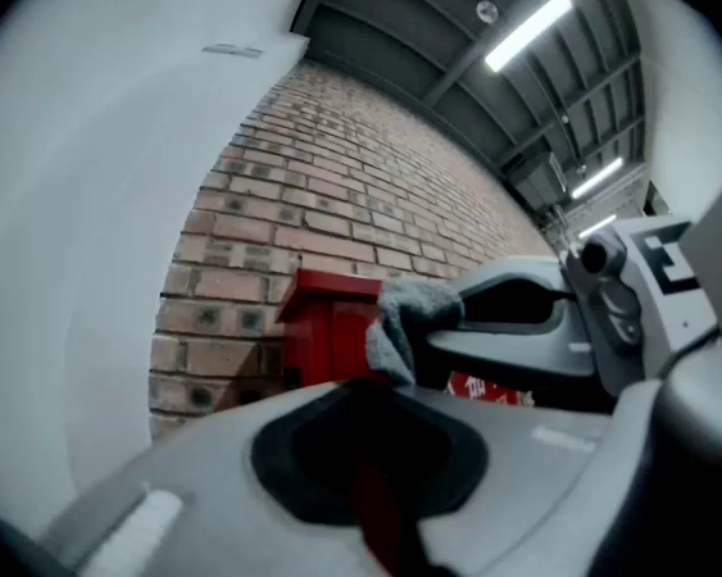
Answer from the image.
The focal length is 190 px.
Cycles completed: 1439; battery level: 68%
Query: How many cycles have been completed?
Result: 1439 cycles have been completed.
Query: farther from camera: point <502, 159> than point <385, 167>? True or false?
Result: True.
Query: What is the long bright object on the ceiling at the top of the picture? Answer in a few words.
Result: A strip light
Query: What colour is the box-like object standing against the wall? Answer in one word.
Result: Red
Query: What distance is the rough brick wall located at <358, 178> from the camera at? Use cm.
Result: 55.6
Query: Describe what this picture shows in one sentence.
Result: A wide-angle view from a robot's wrist shows grey and white robot parts, a grey cloth and a red box-like object near a brick wall, under a dark ceiling with strip lights.
